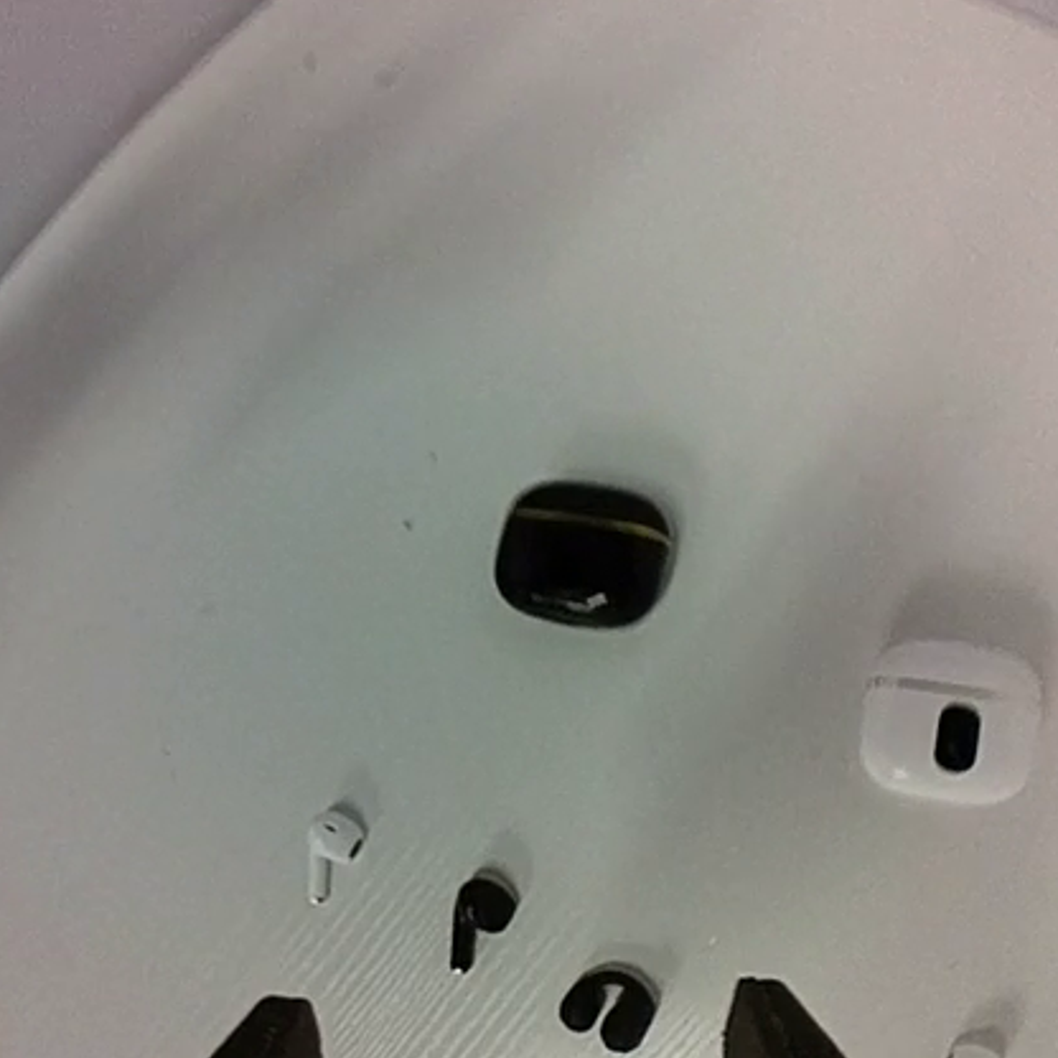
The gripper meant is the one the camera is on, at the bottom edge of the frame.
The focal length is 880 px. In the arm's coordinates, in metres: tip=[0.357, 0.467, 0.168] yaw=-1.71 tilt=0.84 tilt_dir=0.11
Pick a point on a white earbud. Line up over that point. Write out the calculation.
White earbud: pixel (336, 832)
Spot straight below the gripper: (663, 948)
Gap right in the picture: about -0.102 m
Gap up in the picture: about 0.038 m
Picture right, in the arm's axes = (cos(yaw), sin(yaw)) = (cos(-1.71), sin(-1.71)) = (-0.139, -0.990)
Picture up, in the arm's axes = (-sin(yaw), cos(yaw)) = (0.990, -0.139)
Move = gap right * picture right + gap up * picture up = -0.102 * (-0.139, -0.990) + 0.038 * (0.990, -0.139) = (0.052, 0.096) m
New position = tip + move = (0.357, 0.467) + (0.052, 0.096) = (0.409, 0.563) m
Length of the move = sqrt(0.052^2 + 0.096^2) = 0.109 m
Lined up before the move (within 0.02 m)? 0.109 >= 0.02, so no
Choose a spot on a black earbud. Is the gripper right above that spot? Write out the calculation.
Black earbud: pixel (624, 1031)
Spot straight below the gripper: (663, 948)
Gap right in the picture: about -0.012 m
Gap up in the picture: about -0.025 m
Picture right, in the arm's axes = (cos(yaw), sin(yaw)) = (cos(-1.71), sin(-1.71)) = (-0.139, -0.990)
Picture up, in the arm's axes = (-sin(yaw), cos(yaw)) = (0.990, -0.139)
Move = gap right * picture right + gap up * picture up = -0.012 * (-0.139, -0.990) + (-0.025) * (0.990, -0.139) = (-0.023, 0.015) m
New position = tip + move = (0.357, 0.467) + (-0.023, 0.015) = (0.334, 0.482) m
Length of the move = sqrt((-0.023)^2 + 0.015^2) = 0.027 m
Lined up (within 0.02 m)? 0.027 >= 0.02, so no
